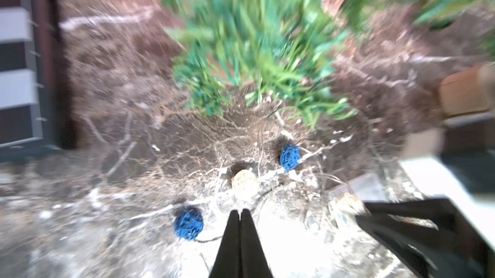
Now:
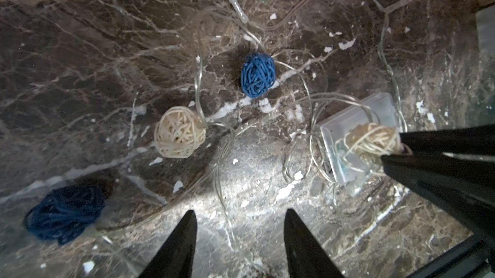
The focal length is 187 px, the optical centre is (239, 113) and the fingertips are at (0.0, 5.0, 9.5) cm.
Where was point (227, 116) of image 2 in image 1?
[269, 178]
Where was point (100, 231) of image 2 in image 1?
[194, 243]
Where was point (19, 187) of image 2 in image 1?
[162, 206]
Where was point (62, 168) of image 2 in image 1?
[182, 199]
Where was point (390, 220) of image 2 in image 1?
out of view
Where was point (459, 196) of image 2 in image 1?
[395, 241]
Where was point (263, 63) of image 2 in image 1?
[293, 152]
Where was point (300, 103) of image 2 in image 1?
[315, 176]
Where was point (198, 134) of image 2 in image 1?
[255, 188]
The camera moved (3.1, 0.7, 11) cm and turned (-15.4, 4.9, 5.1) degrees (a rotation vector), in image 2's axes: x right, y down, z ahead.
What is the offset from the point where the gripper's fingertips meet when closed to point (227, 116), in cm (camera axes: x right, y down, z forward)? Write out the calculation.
Match in image 1: (269, 178)
Lens distortion: small
Corrected for the turn = (269, 178) rotated by (15.4, -4.9, -5.1) degrees = (255, 123)
Parallax in x = 255 - 227 = 28 px
Pixels from centre = 255 - 239 = 16 px
Depth = (focal length * move right - pixels from centre * move ahead) / parallax = (187 * 3.1 - 16 * 11) / 28 = (579.7 - 176) / 28 = 403.7 / 28 = 14.4 cm
Right of the camera = (x - centre x) * depth / focal length = (227 - 239) * 14.4 / 187 = -0.9 cm
Down from the camera = (y - centre y) * depth / focal length = (116 - 113) * 14.4 / 187 = 0.2 cm
From the fingertips = (right, down, depth) - fingertips = (-0.9, 0.2, 14.4) - (0.0, 5.0, 9.5) = (-0.9, -4.8, 4.9) cm
Between the fingers? no
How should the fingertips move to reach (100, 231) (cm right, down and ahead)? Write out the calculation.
Match in image 1: (194, 243)
Lens distortion: small
Corrected for the turn = (194, 243) rotated by (15.4, -4.9, -5.1) degrees = (192, 184)
Parallax in x = 192 - 100 = 92 px
Pixels from centre = 192 - 239 = -47 px
Depth = (focal length * move right - pixels from centre * move ahead) / parallax = (187 * 3.1 - (-47) * 11) / 92 = (579.7 - (-517)) / 92 = 1096.7 / 92 = 11.9 cm
Right of the camera ≈ -8.8 cm
Down from the camera ≈ 7.0 cm
From the fingertips = (right, down, depth) - fingertips = (-8.8, 7.0, 11.9) - (0.0, 5.0, 9.5) = (-8.8, 2.0, 2.4) cm
Between the fingers? no
